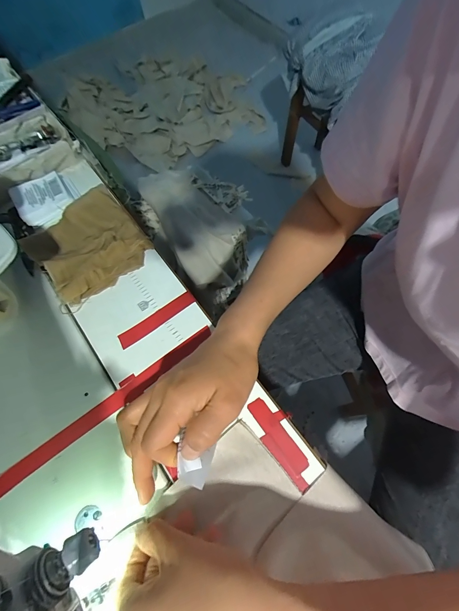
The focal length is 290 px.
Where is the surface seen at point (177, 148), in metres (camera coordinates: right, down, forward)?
(-0.255, -0.779, 1.452)

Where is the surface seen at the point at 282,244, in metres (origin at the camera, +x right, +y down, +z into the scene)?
(0.061, -0.071, 0.339)

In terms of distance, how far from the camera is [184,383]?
0.230m

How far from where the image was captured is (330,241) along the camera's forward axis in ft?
1.172

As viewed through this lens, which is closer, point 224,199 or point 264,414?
point 264,414

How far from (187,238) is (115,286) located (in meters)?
0.367

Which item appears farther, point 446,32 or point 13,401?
point 13,401

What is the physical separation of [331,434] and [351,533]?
0.777 meters

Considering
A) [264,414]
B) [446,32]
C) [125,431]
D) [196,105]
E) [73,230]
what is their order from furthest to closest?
[196,105] → [73,230] → [264,414] → [125,431] → [446,32]

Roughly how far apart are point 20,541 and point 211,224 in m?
0.636

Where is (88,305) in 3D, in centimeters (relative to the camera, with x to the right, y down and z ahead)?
(-16.1, 0.0, 33.6)

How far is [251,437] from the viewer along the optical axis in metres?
0.280

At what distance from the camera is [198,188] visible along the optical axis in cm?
78.8

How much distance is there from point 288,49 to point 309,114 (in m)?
0.255

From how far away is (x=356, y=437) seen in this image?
95.4cm

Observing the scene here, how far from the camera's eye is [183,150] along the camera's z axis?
57.14 inches

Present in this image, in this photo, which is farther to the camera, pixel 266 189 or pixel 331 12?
pixel 266 189

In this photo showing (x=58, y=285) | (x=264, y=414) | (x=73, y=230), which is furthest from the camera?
(x=73, y=230)

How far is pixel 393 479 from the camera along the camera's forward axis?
442 mm

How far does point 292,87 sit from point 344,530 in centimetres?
136.0

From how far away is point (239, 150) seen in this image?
1.506 meters

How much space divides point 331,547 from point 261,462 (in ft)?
0.281

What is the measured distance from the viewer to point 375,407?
1.911ft
